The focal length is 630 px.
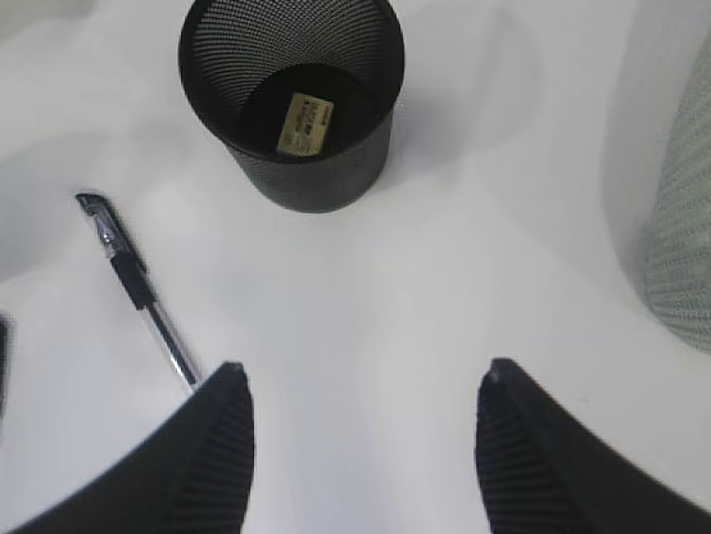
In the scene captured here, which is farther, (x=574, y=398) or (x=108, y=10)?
(x=108, y=10)

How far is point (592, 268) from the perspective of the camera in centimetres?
32.0

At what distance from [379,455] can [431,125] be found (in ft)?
0.560

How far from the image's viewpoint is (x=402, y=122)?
33.1 centimetres

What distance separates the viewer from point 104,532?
0.227 feet

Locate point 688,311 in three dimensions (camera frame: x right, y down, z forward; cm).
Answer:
(13.5, 1.8, 25.6)

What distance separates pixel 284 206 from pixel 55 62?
0.150 m

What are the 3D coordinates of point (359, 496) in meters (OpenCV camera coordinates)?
(0.002, 0.112, 0.312)

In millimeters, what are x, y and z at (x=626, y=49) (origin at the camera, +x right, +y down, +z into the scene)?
(144, -116, 331)

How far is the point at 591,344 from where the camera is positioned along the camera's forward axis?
0.316 metres

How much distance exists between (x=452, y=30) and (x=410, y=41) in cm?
2.4

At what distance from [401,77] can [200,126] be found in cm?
14.7

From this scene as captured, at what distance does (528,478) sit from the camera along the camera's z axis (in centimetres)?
9.1

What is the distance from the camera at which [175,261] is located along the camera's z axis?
32.8 centimetres

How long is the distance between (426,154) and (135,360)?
18.2 centimetres

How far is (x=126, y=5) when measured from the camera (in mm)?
345

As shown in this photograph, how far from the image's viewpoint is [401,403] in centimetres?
31.6

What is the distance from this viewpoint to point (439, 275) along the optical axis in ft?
1.057

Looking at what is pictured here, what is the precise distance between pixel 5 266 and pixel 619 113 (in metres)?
0.328
